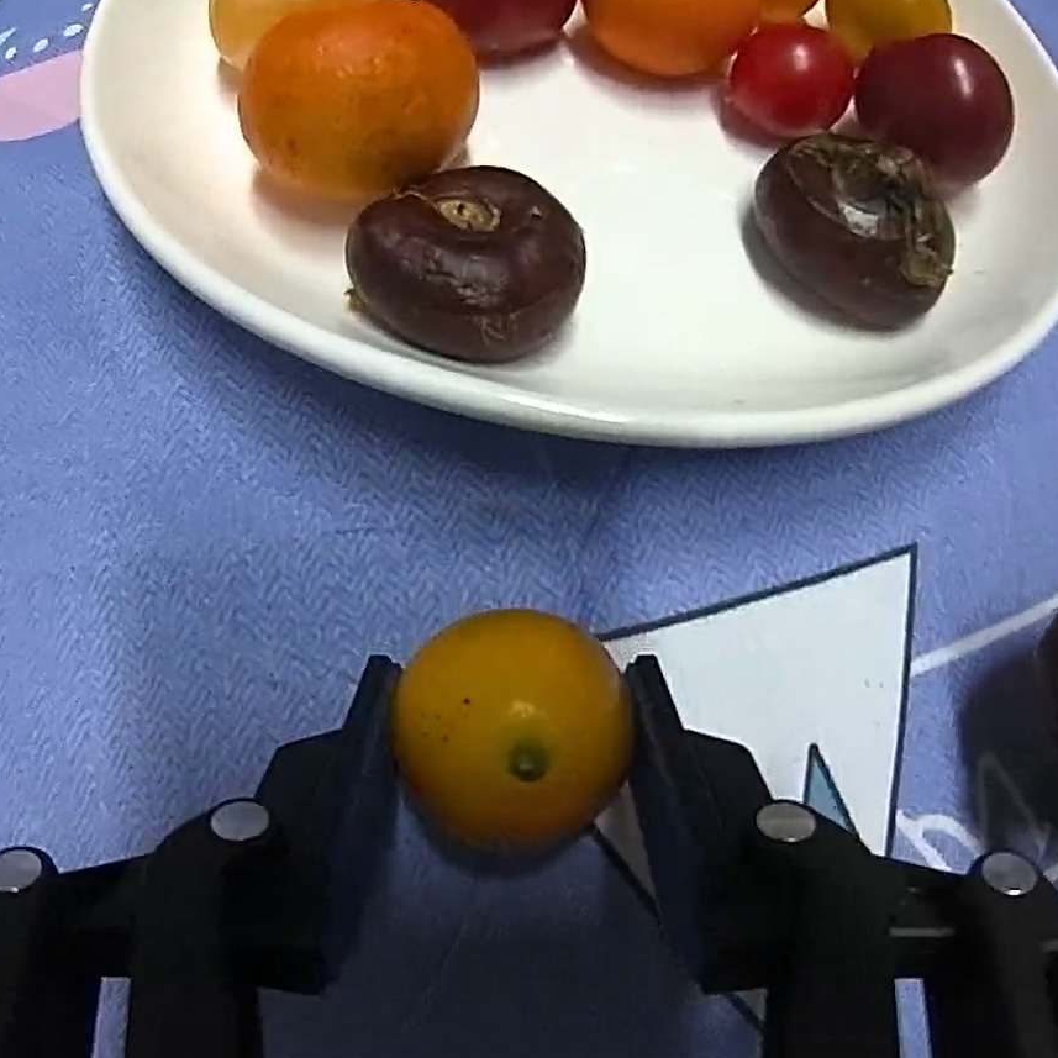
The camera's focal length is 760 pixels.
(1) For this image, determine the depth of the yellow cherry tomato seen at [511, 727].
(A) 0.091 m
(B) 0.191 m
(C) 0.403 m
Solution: (A) 0.091 m
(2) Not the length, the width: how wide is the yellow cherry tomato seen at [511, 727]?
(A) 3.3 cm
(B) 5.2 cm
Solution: (A) 3.3 cm
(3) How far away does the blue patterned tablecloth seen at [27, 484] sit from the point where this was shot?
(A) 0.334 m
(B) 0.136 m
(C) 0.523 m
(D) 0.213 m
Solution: (B) 0.136 m
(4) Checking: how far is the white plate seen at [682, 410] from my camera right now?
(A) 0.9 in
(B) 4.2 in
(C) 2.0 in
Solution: (B) 4.2 in
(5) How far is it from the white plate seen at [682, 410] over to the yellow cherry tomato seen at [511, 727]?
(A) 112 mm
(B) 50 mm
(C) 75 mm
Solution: (B) 50 mm
